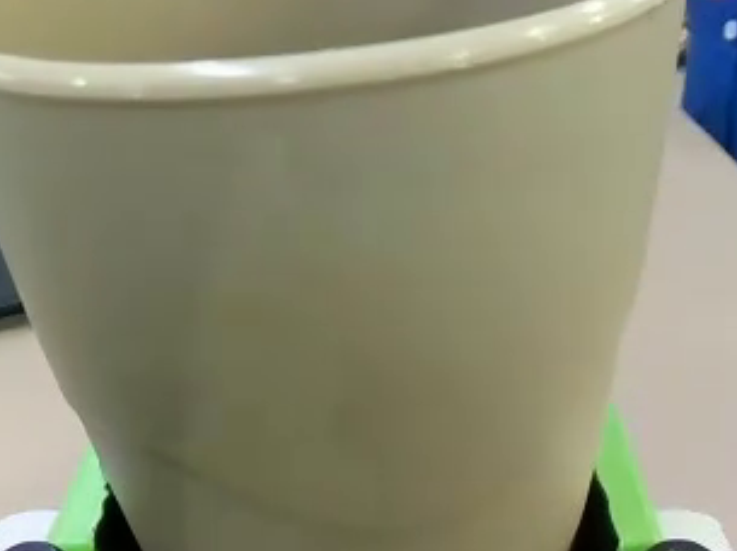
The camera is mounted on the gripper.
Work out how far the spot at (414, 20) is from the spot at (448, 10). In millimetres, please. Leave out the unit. 6
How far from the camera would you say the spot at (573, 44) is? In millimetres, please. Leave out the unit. 60
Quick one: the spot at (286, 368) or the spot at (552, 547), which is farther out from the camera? spot at (552, 547)
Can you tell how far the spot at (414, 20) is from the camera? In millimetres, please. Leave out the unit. 123
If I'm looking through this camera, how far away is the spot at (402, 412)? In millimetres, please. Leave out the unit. 76
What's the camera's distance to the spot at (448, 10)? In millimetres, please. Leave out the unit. 120
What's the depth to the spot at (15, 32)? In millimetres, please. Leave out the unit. 98
